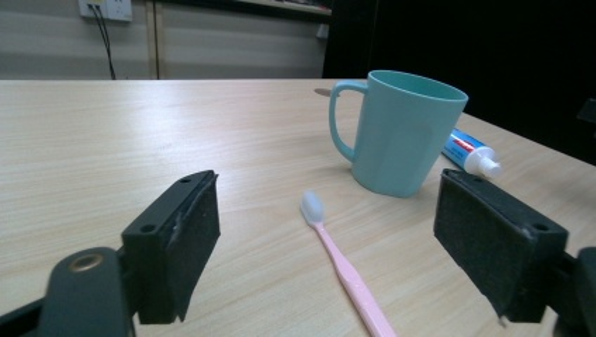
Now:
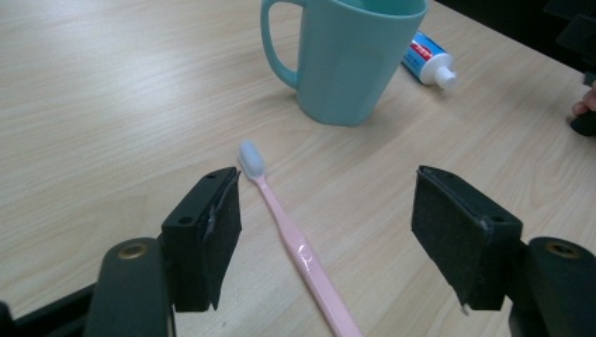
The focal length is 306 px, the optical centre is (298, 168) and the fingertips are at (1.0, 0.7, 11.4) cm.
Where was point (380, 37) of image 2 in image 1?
[427, 116]
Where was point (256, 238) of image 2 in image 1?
[311, 273]
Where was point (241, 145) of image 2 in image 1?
[304, 194]
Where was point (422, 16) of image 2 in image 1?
[464, 102]
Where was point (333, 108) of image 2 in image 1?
[386, 178]
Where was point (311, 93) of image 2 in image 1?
[366, 164]
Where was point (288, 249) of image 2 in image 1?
[344, 284]
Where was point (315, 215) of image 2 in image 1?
[370, 262]
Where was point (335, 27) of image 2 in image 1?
[391, 106]
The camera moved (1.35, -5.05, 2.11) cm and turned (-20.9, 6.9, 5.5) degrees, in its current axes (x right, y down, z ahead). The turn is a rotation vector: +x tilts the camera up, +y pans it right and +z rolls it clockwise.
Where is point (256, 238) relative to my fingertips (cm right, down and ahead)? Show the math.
Same point in image 1: (311, 273)
Lens distortion: small
Without the rotation = (311, 273) rotated by (20.9, -6.9, -5.5) degrees = (278, 158)
Shift in y = 158 - 238 = -80 px
Pixels from centre = 158 - 168 = -10 px
Depth = (focal length · move down - pixels from centre · move ahead) / shift = (306 · (-5.05) - (-10) · 2.11) / (-80) = (-1545.3 - (-21.1)) / (-80) = -1524.2 / (-80) = 19.1 cm
Right of the camera = (x - centre x) · depth / focal length = (256 - 298) · 19.1 / 306 = -2.6 cm
Down from the camera = (y - centre y) · depth / focal length = (238 - 168) · 19.1 / 306 = 4.4 cm
Offset = (right, down, depth) - fingertips = (-2.6, 4.4, 19.1) - (1.0, 0.7, 11.4) = (-3.6, 3.7, 7.7) cm
If I closed now, would that point be between the fingertips? no
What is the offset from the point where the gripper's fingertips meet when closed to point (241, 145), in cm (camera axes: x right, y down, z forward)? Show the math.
Same point in image 1: (304, 194)
Lens distortion: small
Without the rotation = (304, 194) rotated by (20.9, -6.9, -5.5) degrees = (263, 81)
Shift in y = 81 - 145 = -64 px
Pixels from centre = 81 - 168 = -87 px
Depth = (focal length · move down - pixels from centre · move ahead) / shift = (306 · (-5.05) - (-87) · 2.11) / (-64) = (-1545.3 - (-183.57)) / (-64) = -1361.73 / (-64) = 21.3 cm
Right of the camera = (x - centre x) · depth / focal length = (241 - 298) · 21.3 / 306 = -4.0 cm
Down from the camera = (y - centre y) · depth / focal length = (145 - 168) · 21.3 / 306 = -1.6 cm
Offset = (right, down, depth) - fingertips = (-4.0, -1.6, 21.3) - (1.0, 0.7, 11.4) = (-5.0, -2.3, 9.9) cm
If I closed now, would that point be between the fingertips? no
